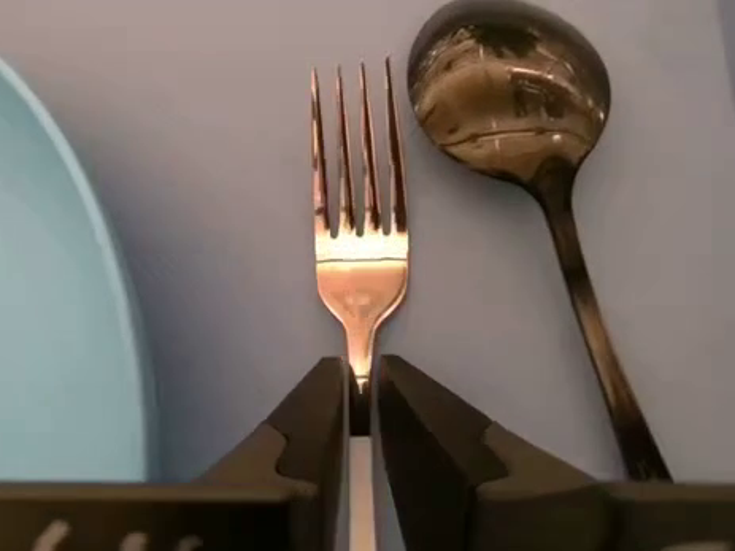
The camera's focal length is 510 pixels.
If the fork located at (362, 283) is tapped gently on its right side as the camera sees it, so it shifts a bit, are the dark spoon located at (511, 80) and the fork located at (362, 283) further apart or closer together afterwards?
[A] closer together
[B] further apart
[B] further apart
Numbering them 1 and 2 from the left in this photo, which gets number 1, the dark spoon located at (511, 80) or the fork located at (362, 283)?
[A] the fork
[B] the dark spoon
[A] the fork
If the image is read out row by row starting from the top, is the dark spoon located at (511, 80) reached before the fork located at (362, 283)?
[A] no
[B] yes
[B] yes
